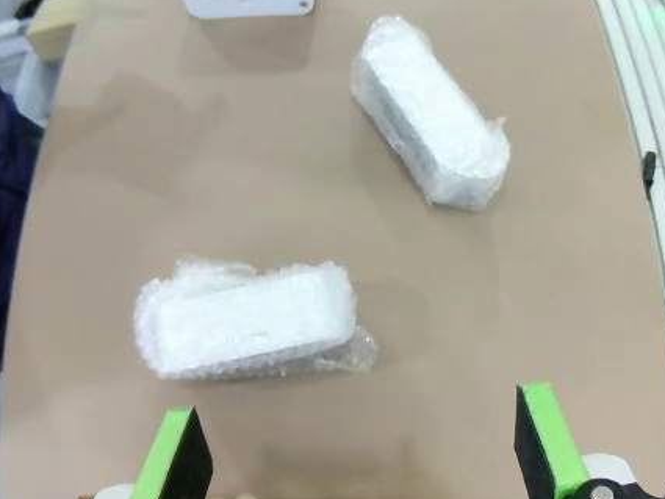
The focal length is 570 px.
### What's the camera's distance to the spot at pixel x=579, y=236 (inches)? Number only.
18

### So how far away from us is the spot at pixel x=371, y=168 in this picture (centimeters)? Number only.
50

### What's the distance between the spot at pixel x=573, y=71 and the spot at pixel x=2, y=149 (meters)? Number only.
0.65

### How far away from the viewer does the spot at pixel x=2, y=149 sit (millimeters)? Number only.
597

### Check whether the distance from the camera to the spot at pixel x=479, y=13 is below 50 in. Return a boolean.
True

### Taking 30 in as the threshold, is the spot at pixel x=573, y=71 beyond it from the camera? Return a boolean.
False

